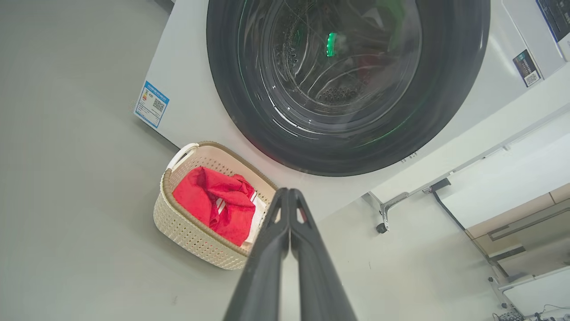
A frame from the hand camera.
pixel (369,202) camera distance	1303 mm
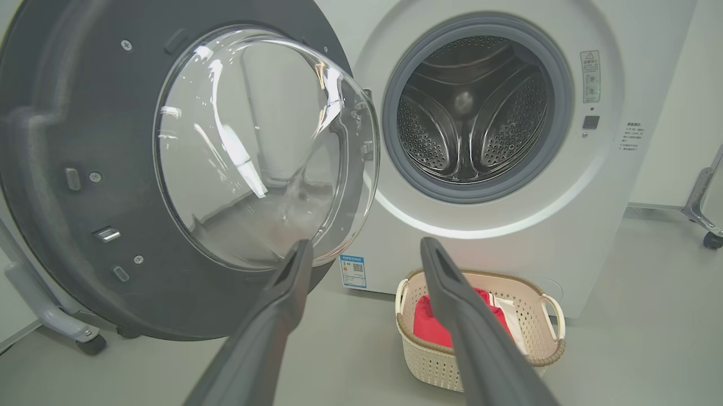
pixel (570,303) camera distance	635 mm
